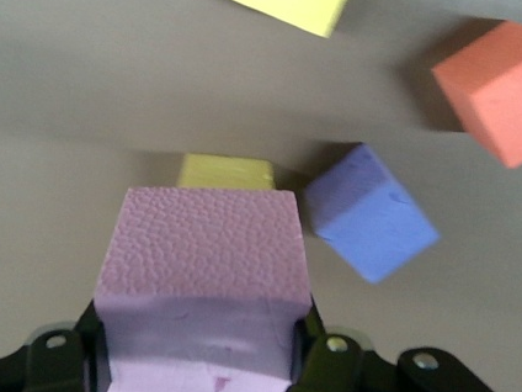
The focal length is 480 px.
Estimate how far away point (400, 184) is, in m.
0.38
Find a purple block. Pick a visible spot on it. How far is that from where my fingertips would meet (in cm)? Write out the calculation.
Where the fingertips would meet: at (206, 315), depth ≈ 16.4 cm
Purple block: at (365, 215), depth ≈ 32.1 cm
Ahead = object depth - fingertip depth = 32.1 - 16.4 = 15.7 cm
Right of the fingertips ≈ 9.7 cm
Down from the fingertips ≈ -0.8 cm
Total distance = √(ahead² + right² + down²) = √(15.7² + 9.7² + (-0.8)²) = 18.5 cm
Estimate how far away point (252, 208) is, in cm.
16.0
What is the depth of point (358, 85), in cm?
34.6
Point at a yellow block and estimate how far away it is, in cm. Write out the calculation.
Pixel: (206, 171)
Opposite edges: (181, 170), (273, 174)
Size in pixels = √((273 - 181)² + (174 - 170)²) = 92 px
True size ≈ 6.6 cm
Depth = focal length × true size / size in pixels = 480 × 6.6 / 92 = 34.4 cm
